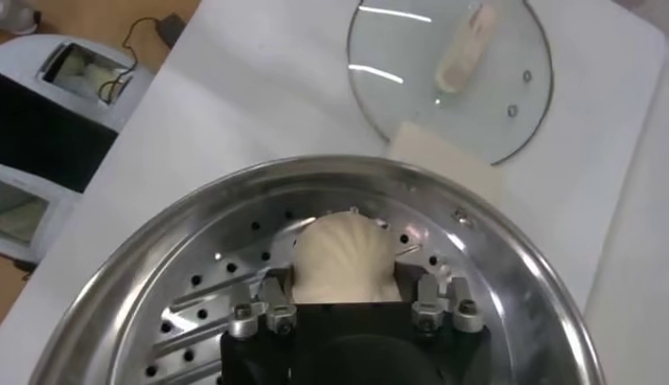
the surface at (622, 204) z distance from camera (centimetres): 45.4
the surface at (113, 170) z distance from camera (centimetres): 37.4
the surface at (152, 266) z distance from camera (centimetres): 24.1
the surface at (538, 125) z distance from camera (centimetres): 45.6
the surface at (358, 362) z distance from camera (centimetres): 12.3
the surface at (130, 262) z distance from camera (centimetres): 23.1
